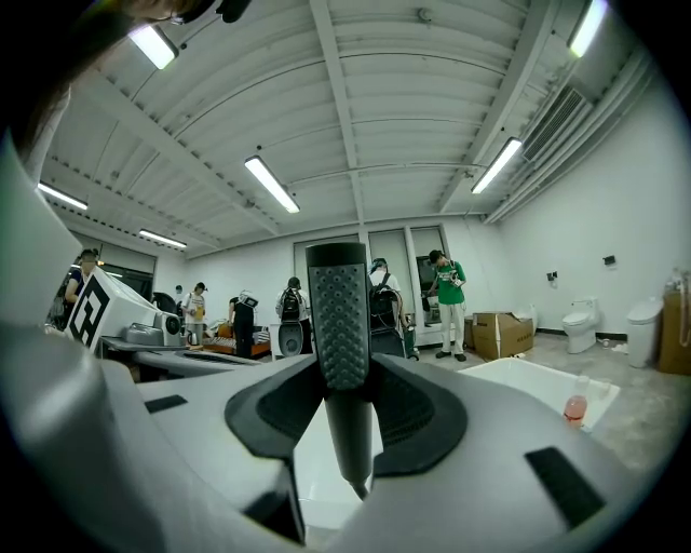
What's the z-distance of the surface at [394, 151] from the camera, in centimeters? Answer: around 189.1 centimeters
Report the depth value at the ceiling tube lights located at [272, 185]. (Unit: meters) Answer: around 1.894 meters
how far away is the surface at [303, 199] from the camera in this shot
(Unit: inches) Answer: around 110.8 inches
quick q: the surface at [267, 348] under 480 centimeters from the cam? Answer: yes
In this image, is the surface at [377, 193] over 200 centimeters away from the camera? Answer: yes
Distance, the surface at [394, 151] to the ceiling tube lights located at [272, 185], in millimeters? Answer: around 1726 millimeters
